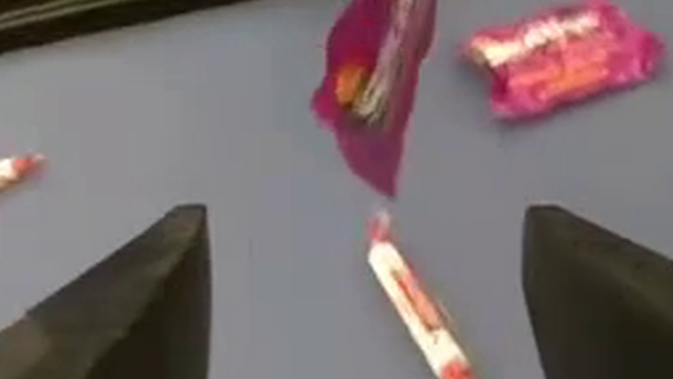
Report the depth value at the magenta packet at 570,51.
About 40.3cm
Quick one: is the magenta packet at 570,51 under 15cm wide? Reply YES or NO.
YES
